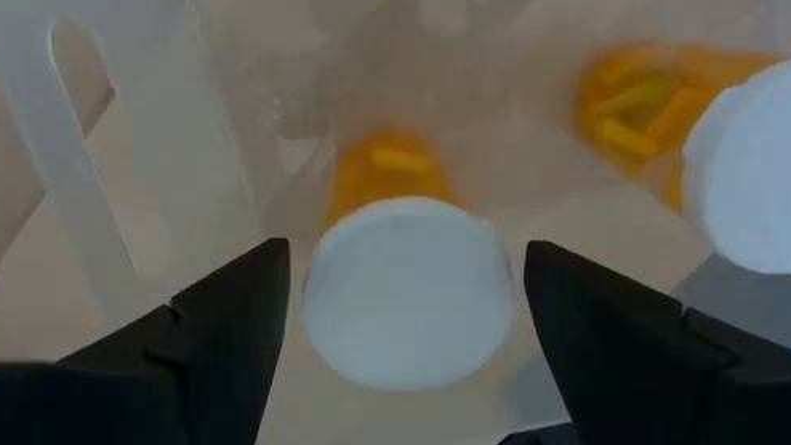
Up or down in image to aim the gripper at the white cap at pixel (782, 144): up
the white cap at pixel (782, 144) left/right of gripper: right
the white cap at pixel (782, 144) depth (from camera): 10.0 cm
